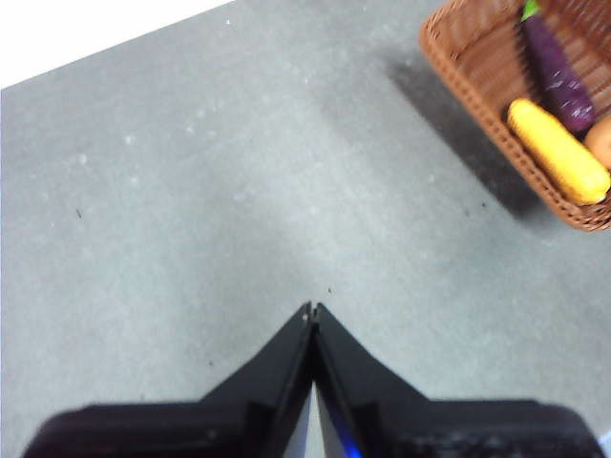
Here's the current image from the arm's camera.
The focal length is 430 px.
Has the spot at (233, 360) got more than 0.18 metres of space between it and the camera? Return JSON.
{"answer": true}
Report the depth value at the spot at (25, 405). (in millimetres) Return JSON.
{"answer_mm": 441}
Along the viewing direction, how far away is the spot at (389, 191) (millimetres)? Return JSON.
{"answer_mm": 541}
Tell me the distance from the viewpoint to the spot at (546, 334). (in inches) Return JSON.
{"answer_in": 17.8}
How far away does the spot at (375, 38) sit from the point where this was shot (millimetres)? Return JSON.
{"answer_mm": 678}
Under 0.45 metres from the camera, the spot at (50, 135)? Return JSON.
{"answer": false}
